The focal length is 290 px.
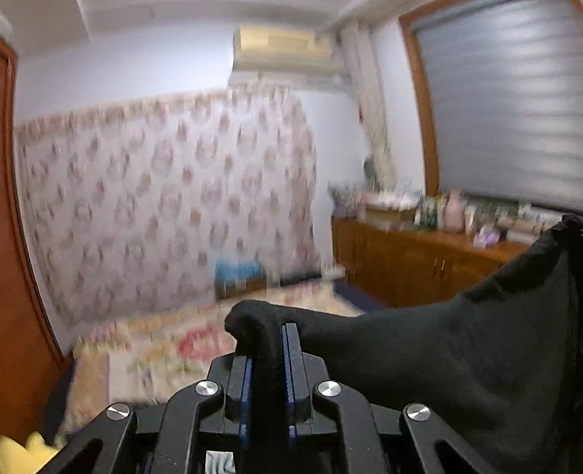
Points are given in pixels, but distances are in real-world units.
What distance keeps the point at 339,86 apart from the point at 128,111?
73.19 inches

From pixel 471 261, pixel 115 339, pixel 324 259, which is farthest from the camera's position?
pixel 324 259

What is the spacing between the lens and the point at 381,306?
1.38 metres

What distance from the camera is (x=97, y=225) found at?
67.14 inches

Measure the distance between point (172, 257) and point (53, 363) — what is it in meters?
1.24

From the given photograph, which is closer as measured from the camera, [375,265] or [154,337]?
[154,337]

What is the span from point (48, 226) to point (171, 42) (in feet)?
5.49

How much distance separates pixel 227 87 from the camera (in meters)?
2.04

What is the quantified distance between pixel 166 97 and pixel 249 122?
67.7cm

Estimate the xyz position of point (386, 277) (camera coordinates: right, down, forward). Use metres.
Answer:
(0.702, 0.285, 2.073)

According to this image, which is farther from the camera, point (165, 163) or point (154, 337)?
point (165, 163)

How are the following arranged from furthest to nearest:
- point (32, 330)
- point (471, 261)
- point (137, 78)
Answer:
1. point (137, 78)
2. point (471, 261)
3. point (32, 330)

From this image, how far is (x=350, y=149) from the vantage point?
2619 millimetres

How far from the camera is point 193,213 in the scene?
2046 millimetres

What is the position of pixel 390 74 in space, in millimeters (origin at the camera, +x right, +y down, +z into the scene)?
(879, -1427, 2164)

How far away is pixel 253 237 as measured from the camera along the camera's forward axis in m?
2.27

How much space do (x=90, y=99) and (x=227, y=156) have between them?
46.12 inches

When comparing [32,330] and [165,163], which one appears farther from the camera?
[165,163]

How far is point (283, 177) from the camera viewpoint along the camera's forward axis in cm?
232.8

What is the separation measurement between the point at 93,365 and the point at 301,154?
6.896ft

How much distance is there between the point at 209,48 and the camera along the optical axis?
1.93 metres

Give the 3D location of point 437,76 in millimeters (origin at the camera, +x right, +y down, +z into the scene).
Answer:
(1167, -1279, 1849)

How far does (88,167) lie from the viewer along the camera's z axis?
1627 millimetres
